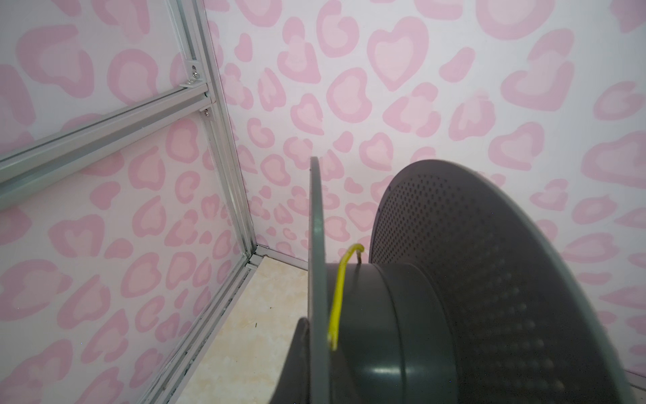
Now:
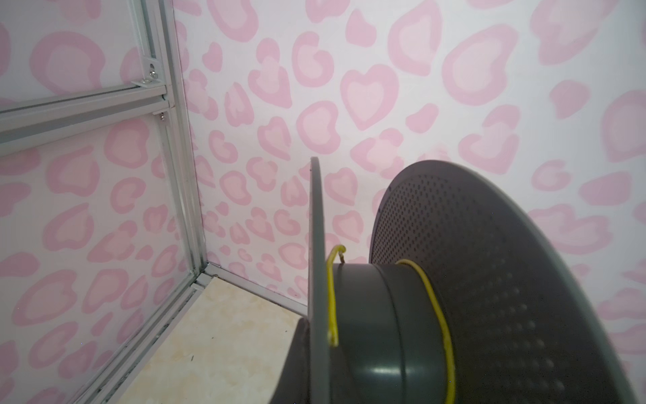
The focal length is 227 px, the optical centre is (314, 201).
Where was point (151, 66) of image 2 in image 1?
[193, 67]
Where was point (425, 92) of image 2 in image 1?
[458, 36]
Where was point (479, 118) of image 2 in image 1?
[523, 51]
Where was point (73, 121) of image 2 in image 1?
[143, 124]
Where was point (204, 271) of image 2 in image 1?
[255, 252]
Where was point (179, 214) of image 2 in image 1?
[229, 202]
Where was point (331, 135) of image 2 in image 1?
[362, 102]
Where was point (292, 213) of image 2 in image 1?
[330, 187]
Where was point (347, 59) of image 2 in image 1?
[371, 20]
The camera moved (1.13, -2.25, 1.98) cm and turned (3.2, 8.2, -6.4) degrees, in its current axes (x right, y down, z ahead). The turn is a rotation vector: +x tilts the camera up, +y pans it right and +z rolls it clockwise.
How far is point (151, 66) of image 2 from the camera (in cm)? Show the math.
Same point in image 1: (193, 67)
Lens distortion: small, but non-square pixels can throw off triangulation
Depth by eye ≈ 32.1 cm
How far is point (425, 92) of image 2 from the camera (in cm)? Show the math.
Same point in image 1: (458, 36)
Lens distortion: small, but non-square pixels can throw off triangulation
Depth by eye ≈ 27.5 cm
